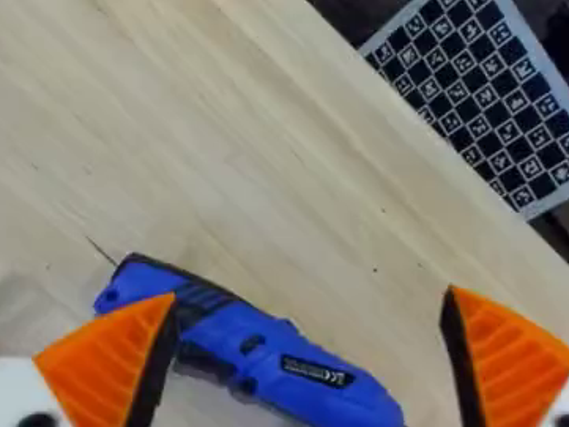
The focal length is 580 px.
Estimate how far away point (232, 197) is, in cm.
42.0
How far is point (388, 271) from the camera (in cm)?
46.1
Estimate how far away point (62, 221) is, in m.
0.359
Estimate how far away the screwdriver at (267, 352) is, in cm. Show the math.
Physical size ≈ 5.0 cm
Endpoints: (246, 395), (283, 321)
Apparent size = √((283 − 246)² + (395 − 321)²) = 83 px
Distance = focal length × physical size / apparent size = 580 × 5.0 / 83 = 34.9 cm
